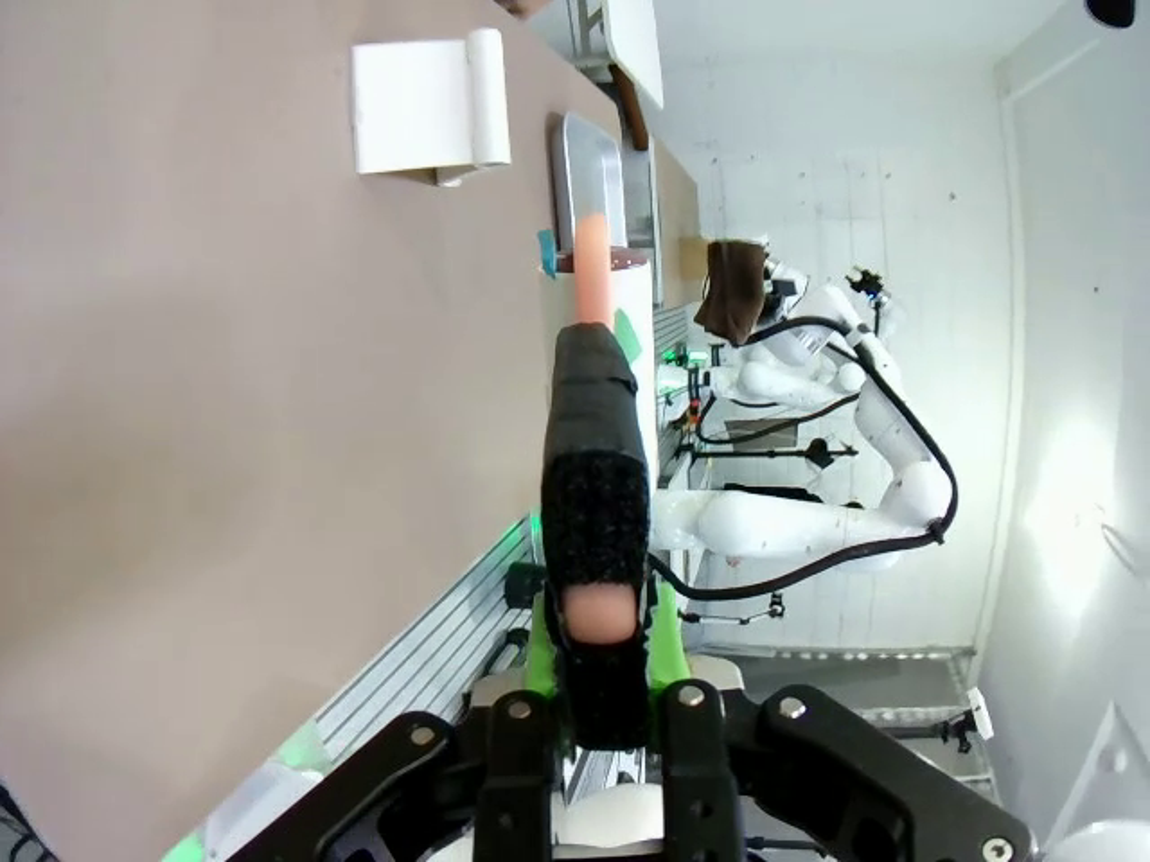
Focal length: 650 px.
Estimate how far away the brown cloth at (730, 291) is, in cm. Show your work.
True size: about 8.3 cm
Edges: (709, 287), (764, 298)
Size in pixels = sqrt((764 - 709)^2 + (298 - 287)^2) = 56 px
Depth = focal length * true size / size in pixels = 650 * 8.3 / 56 = 96.3 cm
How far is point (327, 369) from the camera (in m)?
0.403
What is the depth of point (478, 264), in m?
0.611
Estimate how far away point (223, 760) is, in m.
0.305
